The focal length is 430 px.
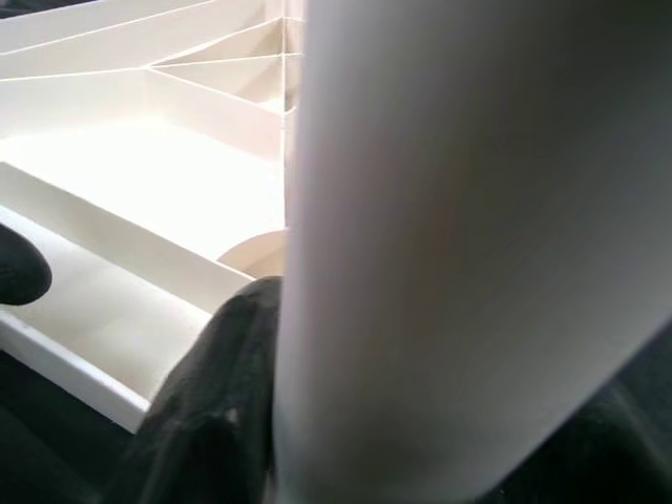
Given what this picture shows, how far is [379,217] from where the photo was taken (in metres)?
0.052

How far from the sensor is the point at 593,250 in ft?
0.177

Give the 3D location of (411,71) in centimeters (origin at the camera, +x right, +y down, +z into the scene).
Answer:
(0.8, -1.9, 4.5)

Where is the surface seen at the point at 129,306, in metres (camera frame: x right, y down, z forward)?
(-0.079, 0.022, 0.164)

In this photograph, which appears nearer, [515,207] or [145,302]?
[515,207]

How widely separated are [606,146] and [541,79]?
1.1 cm

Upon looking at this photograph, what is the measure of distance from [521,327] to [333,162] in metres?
0.034

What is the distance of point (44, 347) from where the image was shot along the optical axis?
0.413 feet

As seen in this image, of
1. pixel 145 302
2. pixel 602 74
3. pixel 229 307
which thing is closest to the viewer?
pixel 602 74

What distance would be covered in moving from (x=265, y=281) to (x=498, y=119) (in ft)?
0.151

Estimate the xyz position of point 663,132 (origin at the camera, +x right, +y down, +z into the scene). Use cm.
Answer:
(3.6, -1.3, 4.6)

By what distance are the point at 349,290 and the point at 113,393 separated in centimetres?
9.6

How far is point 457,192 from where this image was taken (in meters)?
0.049

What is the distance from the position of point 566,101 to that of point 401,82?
0.018 metres

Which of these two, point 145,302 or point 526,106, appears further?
point 145,302

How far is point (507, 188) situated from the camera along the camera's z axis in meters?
0.049

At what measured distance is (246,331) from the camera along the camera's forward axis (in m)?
0.065

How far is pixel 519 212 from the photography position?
50 mm

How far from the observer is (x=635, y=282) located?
0.058m

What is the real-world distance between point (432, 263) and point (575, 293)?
0.021m

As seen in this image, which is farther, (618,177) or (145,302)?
(145,302)

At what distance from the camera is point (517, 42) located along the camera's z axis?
4.3 centimetres

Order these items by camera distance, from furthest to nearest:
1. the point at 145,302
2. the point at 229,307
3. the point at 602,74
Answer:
1. the point at 145,302
2. the point at 229,307
3. the point at 602,74
